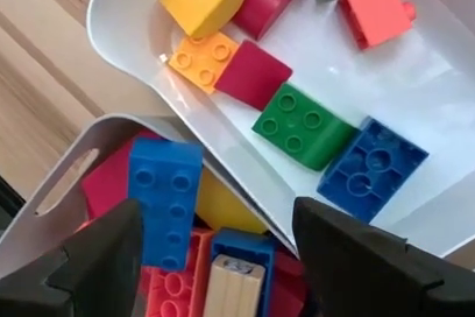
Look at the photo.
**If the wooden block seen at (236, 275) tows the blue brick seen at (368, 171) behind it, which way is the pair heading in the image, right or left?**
left

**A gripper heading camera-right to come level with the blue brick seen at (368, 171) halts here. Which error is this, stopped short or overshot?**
stopped short

